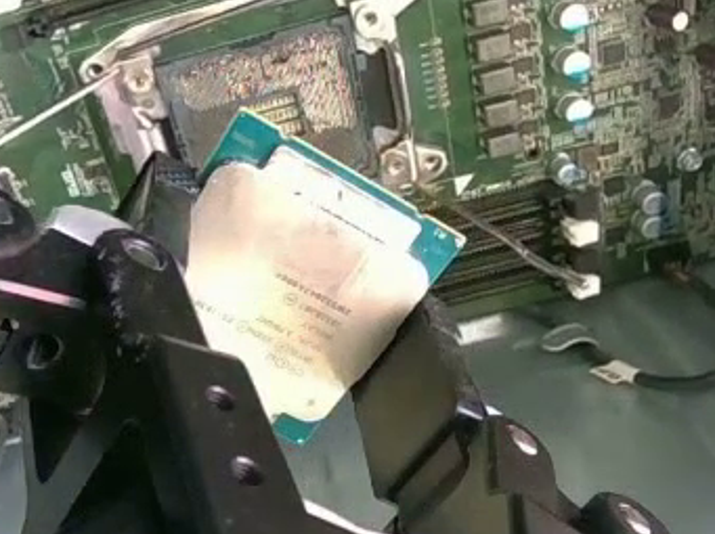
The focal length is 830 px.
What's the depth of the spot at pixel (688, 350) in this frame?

27.7 centimetres

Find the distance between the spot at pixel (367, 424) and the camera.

15.0 centimetres

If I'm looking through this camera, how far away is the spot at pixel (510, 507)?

10.5 centimetres

